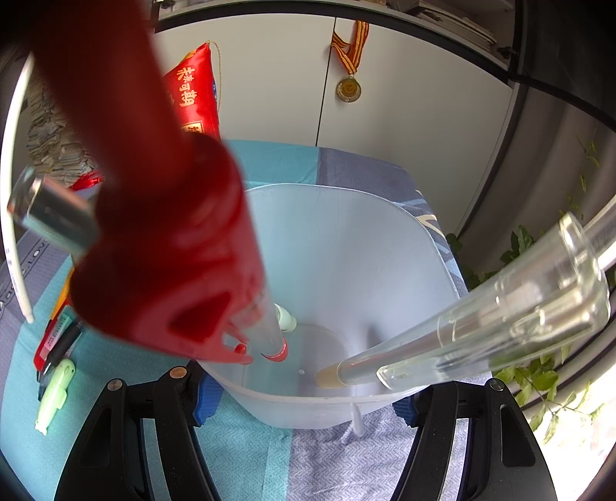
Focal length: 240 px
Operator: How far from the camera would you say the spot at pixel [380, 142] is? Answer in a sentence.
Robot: Looking through the camera, the spot at pixel [380, 142] is about 0.538 m away.
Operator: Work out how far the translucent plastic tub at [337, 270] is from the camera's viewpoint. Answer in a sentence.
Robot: The depth of the translucent plastic tub at [337, 270] is 0.109 m.
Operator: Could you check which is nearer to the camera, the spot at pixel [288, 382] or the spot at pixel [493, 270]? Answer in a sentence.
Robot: Weighing the spot at pixel [288, 382] against the spot at pixel [493, 270] for camera distance, the nearer is the spot at pixel [288, 382].
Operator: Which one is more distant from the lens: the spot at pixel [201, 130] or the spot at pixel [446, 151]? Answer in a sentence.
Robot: Of the spot at pixel [201, 130] and the spot at pixel [446, 151], the more distant from the viewpoint is the spot at pixel [446, 151].
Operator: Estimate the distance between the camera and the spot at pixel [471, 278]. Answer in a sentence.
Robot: The camera is separated from the spot at pixel [471, 278] by 0.450 m.
